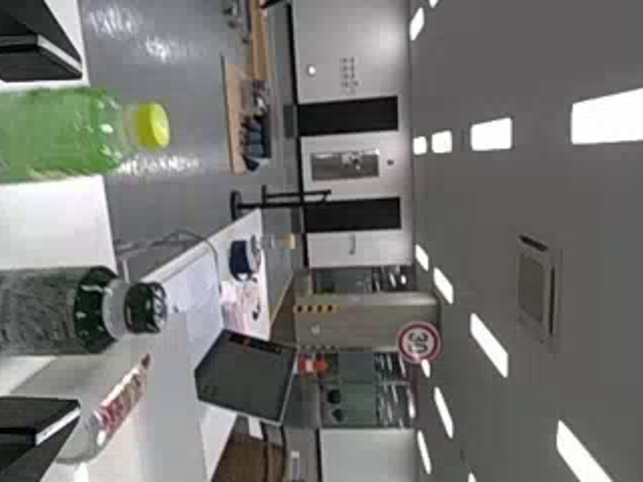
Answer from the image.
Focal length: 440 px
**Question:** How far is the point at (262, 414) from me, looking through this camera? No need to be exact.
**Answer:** 0.91m.

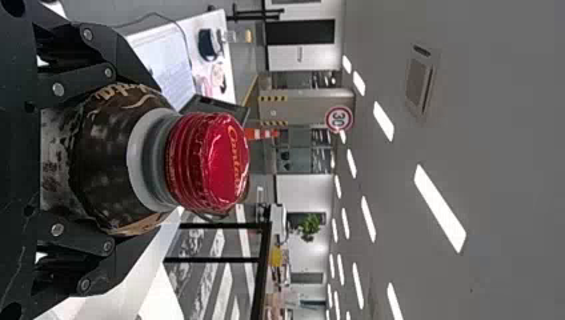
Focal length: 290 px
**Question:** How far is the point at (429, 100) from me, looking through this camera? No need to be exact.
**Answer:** 3.59m.

